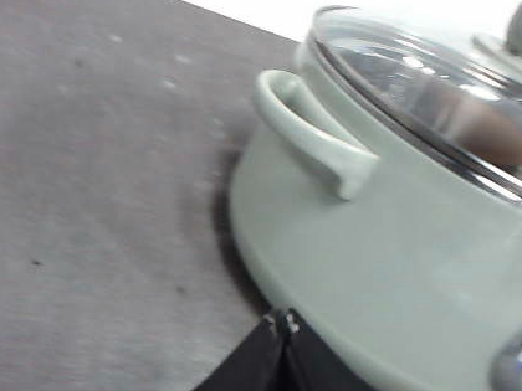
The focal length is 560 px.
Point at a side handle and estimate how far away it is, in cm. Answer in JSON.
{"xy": [291, 125], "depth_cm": 23.4}
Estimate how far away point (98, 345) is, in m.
0.259
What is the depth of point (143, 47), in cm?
55.2
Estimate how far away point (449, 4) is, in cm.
83.1
